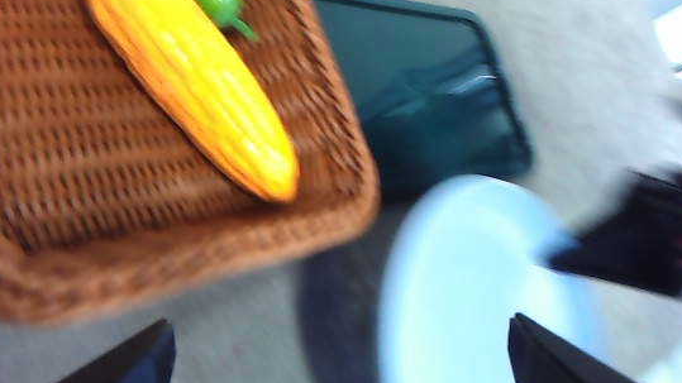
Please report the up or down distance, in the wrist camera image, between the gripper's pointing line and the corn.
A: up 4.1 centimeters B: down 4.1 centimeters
A
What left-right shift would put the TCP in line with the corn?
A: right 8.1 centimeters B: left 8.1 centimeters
B
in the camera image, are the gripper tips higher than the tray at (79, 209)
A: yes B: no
B
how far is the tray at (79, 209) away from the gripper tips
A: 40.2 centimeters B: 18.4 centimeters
B
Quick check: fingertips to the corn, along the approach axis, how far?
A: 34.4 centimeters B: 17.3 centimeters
B
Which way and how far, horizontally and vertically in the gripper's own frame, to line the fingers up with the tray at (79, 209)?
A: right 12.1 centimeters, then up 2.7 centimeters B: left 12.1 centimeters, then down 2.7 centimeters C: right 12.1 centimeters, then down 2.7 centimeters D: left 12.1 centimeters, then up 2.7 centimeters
B
